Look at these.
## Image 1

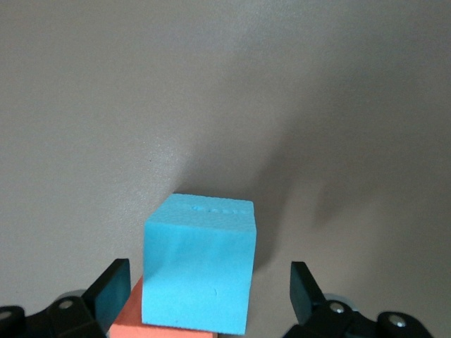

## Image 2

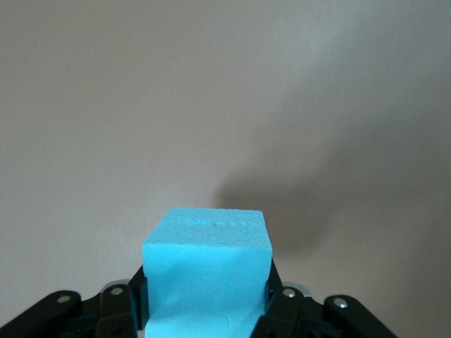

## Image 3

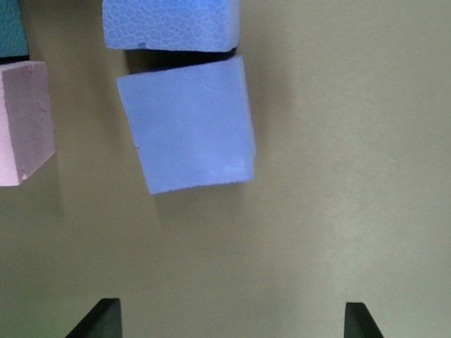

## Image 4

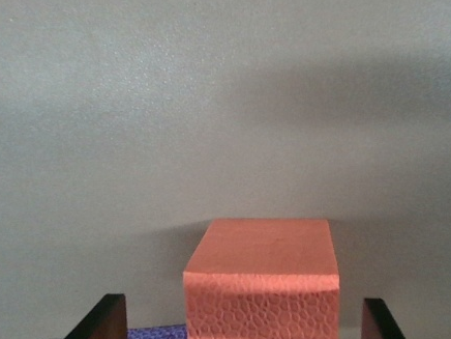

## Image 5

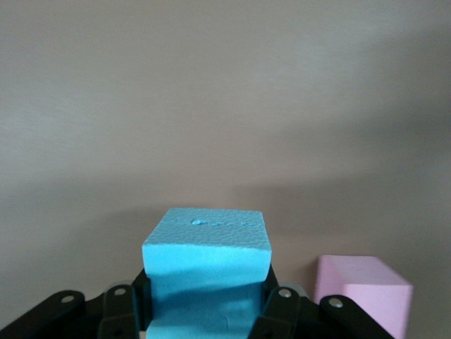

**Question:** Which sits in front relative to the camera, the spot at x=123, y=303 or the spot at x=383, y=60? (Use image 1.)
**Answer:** That's the spot at x=123, y=303.

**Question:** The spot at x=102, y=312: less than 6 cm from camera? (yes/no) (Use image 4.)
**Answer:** No.

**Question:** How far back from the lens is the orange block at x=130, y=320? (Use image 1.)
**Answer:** It's roughly 15.8 cm from the lens.

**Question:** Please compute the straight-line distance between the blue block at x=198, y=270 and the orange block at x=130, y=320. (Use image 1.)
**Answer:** Around 5.5 cm, point to point.

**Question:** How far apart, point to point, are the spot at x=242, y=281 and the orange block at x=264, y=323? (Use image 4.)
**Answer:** ~1.9 cm

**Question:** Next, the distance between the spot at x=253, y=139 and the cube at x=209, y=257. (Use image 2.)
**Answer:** roughly 12.7 cm

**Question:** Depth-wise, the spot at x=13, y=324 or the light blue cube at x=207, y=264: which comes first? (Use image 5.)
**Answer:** It looks like the spot at x=13, y=324 is nearer.

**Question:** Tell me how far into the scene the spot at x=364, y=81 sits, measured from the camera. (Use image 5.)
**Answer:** Roughly 27.3 cm from the viewpoint.

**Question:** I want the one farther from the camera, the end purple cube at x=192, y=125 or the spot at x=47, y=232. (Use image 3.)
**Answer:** The spot at x=47, y=232 is further.

